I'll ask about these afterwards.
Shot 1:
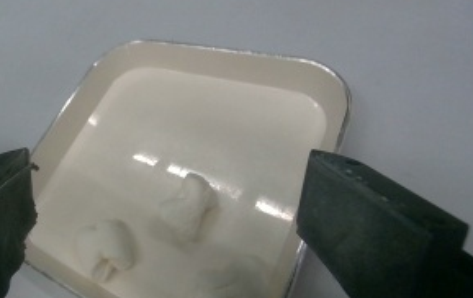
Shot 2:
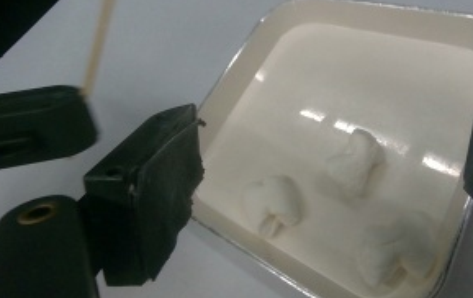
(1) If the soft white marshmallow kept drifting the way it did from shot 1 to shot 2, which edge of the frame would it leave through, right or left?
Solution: Right
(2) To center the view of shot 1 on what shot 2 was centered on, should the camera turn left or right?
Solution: Left
